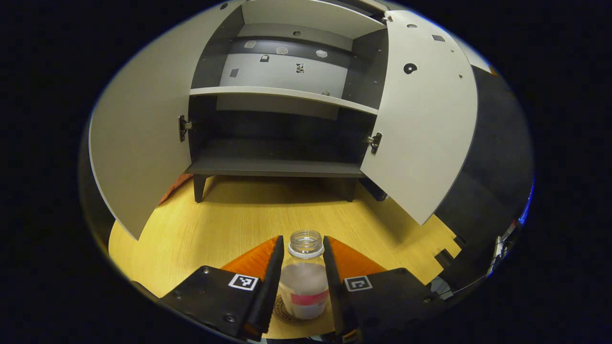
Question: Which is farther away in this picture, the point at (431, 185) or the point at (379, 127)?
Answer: The point at (379, 127).

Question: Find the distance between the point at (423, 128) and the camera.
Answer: 217 mm.

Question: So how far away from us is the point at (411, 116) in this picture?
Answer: 241 mm.

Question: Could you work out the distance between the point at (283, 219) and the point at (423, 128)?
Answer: 387 mm.

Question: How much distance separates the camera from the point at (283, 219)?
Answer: 354 mm.

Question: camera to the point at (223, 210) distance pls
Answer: 331 mm.

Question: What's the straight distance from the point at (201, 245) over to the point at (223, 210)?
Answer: 124 mm.

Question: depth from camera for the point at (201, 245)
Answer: 222 mm.

